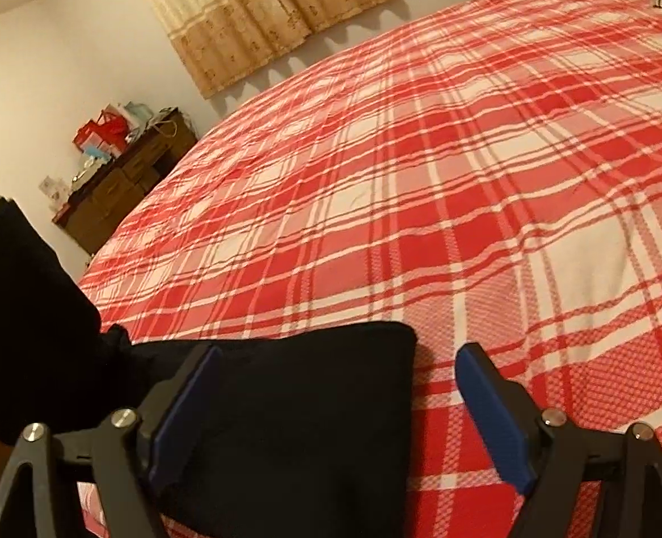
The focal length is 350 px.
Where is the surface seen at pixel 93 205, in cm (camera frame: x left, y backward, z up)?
(141.7, -170.9, 36.1)

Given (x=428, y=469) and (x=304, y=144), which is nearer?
(x=428, y=469)

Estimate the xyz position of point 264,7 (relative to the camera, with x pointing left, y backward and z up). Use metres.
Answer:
(0.421, -1.704, 1.619)

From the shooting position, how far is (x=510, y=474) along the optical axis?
0.065 metres

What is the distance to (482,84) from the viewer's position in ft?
1.212

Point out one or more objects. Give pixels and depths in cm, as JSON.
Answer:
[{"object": "black knit pants", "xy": [301, 461], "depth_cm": 15.1}, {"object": "red plaid bed", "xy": [544, 183], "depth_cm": 20.1}]

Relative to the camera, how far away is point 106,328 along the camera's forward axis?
447mm

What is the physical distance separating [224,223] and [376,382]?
366 mm

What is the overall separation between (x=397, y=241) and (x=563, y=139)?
0.542 feet

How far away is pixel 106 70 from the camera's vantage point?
2.155 meters

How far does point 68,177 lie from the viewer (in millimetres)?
1946

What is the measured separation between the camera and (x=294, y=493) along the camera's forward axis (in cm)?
14.1

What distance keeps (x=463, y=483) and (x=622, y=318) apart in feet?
0.320

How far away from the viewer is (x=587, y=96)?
0.798 ft

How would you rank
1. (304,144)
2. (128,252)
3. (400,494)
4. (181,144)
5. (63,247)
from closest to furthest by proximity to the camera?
(400,494), (304,144), (128,252), (63,247), (181,144)

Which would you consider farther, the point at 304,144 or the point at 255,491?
the point at 304,144

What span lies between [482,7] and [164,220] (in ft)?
3.505

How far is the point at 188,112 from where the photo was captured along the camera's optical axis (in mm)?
2402
